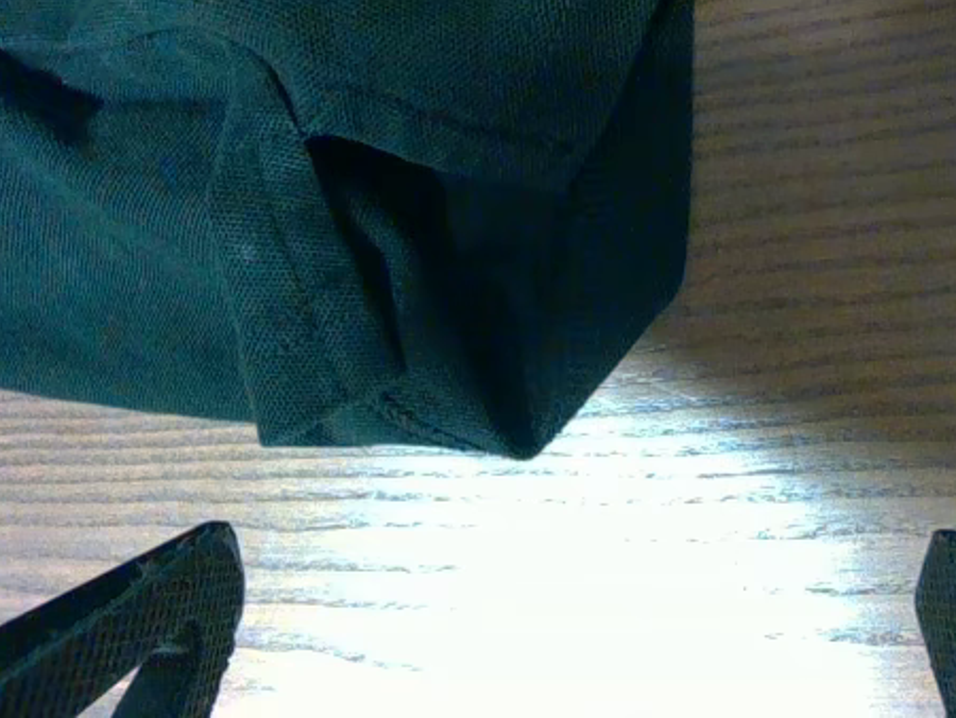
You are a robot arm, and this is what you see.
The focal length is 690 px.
The side of the gripper that the cloth at (298, 175) is on is the left.
Measured in the wrist cam image, the cloth at (298, 175)'s vertical distance from the end effector's aim line is 4.8 cm up.
The remaining forward travel before the fingers are even with the cloth at (298, 175) is 4.0 cm.
